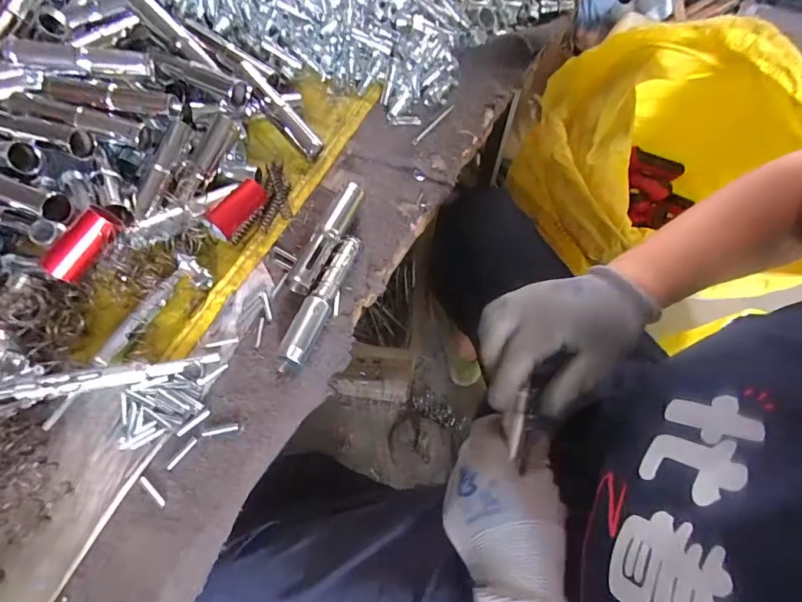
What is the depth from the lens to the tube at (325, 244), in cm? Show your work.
Opposite edges: (359, 184), (293, 291)
Physical size across the line of sight ~ 12.5 cm
Size in pixels = sqrt((359 - 293)**2 + (291 - 184)**2) = 126 px
Focal length ~ 430 px
Distance = focal length * physical size / size in pixels = 430 * 12.5 / 126 = 42.7 cm
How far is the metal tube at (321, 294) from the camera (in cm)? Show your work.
Opposite edges: (359, 239), (284, 362)
Physical size across the line of sight ~ 13.2 cm
Size in pixels = sqrt((359 - 284)**2 + (362 - 239)**2) = 144 px
Distance = focal length * physical size / size in pixels = 430 * 13.2 / 144 = 39.4 cm
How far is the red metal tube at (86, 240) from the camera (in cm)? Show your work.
Opposite edges: (107, 210), (52, 277)
Physical size across the line of sight ~ 7.1 cm
Size in pixels = sqrt((107 - 52)**2 + (277 - 210)**2) = 87 px
Distance = focal length * physical size / size in pixels = 430 * 7.1 / 87 = 35.1 cm
